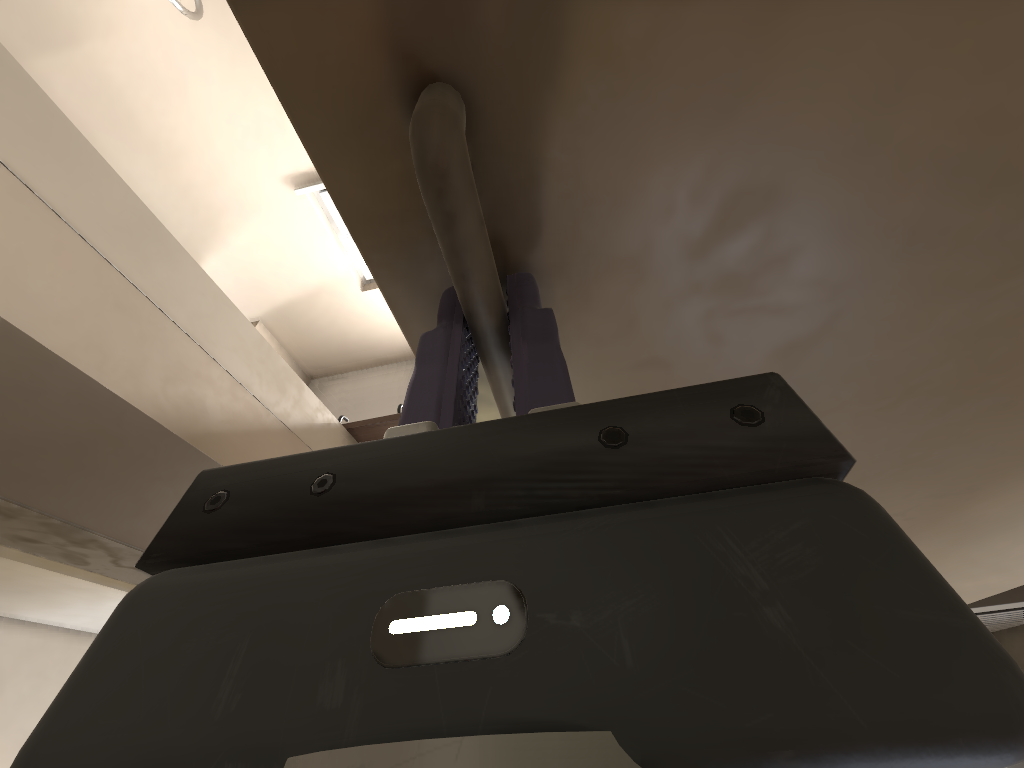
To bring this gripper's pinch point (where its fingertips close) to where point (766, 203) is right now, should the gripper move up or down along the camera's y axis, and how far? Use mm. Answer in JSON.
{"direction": "up", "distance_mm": 35}

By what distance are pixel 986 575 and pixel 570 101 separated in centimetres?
103.5

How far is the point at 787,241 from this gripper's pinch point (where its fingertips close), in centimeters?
12.2

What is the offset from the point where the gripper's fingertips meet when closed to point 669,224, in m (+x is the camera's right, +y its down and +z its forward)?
(0.068, -0.028, -0.006)

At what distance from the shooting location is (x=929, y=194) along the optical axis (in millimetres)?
142

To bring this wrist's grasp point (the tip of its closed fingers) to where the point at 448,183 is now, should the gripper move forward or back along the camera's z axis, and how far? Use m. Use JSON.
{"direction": "back", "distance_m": 0.060}

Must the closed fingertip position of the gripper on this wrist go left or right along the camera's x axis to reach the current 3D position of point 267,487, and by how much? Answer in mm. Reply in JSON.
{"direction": "left", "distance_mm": 36}

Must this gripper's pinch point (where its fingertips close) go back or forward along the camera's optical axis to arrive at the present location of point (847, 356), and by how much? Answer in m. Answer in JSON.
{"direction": "forward", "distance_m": 0.057}

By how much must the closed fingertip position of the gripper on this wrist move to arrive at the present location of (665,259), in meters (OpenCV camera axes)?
(0.071, -0.018, 0.005)

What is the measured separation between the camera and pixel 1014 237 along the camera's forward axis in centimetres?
15.9

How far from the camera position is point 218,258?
2205 mm

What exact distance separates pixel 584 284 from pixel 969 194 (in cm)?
14.8

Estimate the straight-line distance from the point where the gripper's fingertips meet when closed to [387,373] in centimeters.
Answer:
284.8

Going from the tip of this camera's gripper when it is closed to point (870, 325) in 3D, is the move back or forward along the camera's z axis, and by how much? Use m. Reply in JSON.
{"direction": "forward", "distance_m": 0.041}

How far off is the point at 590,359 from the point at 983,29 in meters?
0.155

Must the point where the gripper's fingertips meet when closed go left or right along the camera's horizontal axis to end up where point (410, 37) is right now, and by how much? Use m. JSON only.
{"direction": "left", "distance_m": 0.019}

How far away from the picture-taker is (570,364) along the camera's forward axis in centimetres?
19.3

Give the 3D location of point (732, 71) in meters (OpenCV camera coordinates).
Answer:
(0.065, -0.092, 0.110)

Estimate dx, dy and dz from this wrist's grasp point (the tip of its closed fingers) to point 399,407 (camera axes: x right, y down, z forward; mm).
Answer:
(-239, 84, 675)

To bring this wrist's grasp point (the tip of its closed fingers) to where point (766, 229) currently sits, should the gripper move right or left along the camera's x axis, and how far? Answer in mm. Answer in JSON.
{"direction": "right", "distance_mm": 108}
